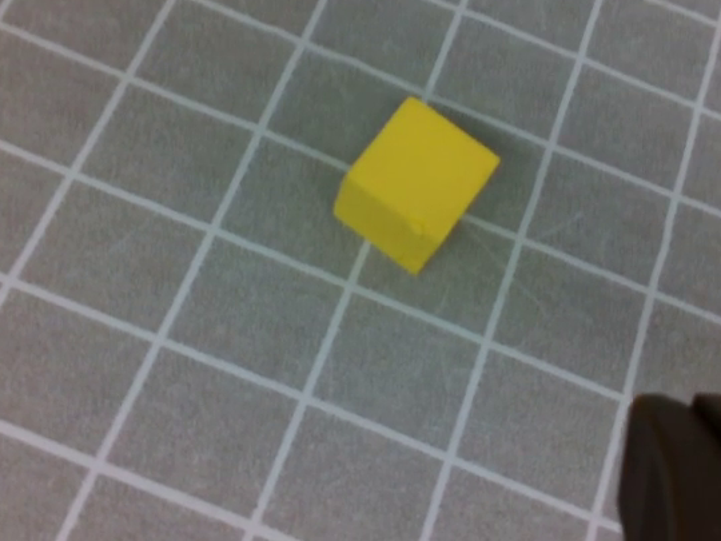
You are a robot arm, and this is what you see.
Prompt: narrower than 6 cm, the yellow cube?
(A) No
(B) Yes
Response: B

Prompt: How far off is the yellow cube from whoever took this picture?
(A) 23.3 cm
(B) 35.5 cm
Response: A

